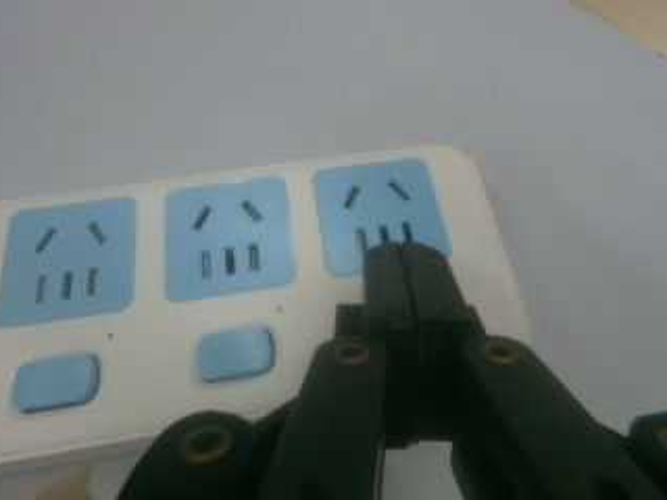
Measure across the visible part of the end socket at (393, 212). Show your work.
Actual size ≈ 3.5 cm
Edges: (319, 225), (438, 205)
Size in the image = √((438 − 319)² + (225 − 205)²) = 121 px
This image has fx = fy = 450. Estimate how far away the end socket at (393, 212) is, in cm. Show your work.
Distance = focal length × actual size / size in the image = 450 × 3.5 / 121 = 13.0 cm
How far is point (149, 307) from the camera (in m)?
0.116
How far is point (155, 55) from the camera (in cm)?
19.1
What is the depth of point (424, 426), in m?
0.080
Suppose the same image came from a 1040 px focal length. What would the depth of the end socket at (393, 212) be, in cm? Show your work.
Distance = focal length × actual size / size in the image = 1040 × 3.5 / 121 = 30.1 cm
